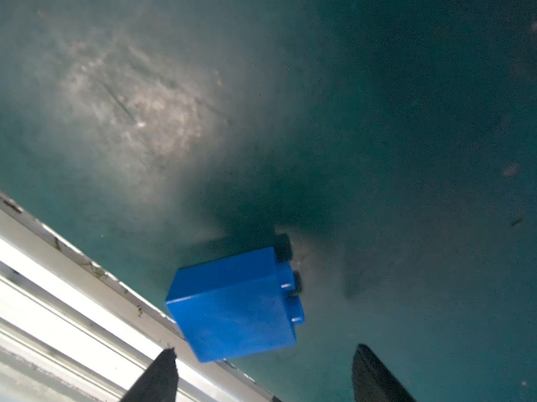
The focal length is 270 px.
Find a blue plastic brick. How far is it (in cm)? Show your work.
Pixel: (234, 309)
Endpoints: (222, 259), (245, 354)
Apparent span = sqrt((245 - 222)^2 + (354 - 259)^2) = 98 px
Real span ≈ 3.5 cm
Distance = focal length * real span / apparent span = 270 * 3.5 / 98 = 9.6 cm
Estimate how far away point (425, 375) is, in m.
0.134
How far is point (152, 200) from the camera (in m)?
0.091
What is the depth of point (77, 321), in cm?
11.8
